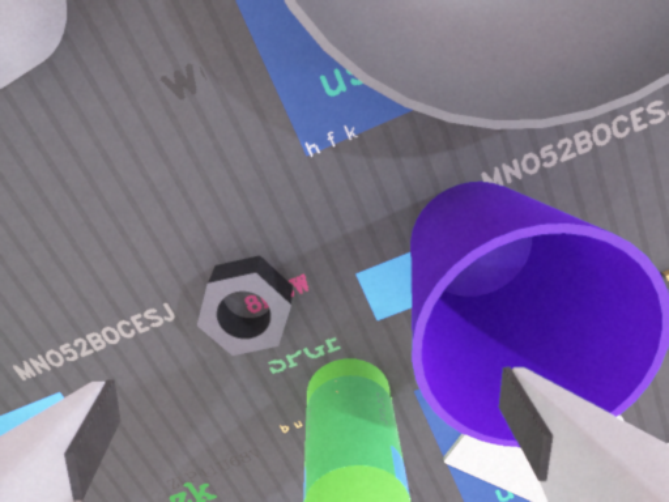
[request] How much distance separates the camera from the nut at pixel (237, 326)?
[reply] Around 27.9 centimetres.
[request] Which is nearer in depth, pixel (114, 105) or pixel (650, 323)?
[reply] Pixel (650, 323).
[request] closer to camera: pixel (165, 356) or the bottle at pixel (352, 437)?
[reply] The bottle at pixel (352, 437).
[request] Which is closer: the cup at pixel (527, 307), pixel (636, 303)?
[reply] Pixel (636, 303).
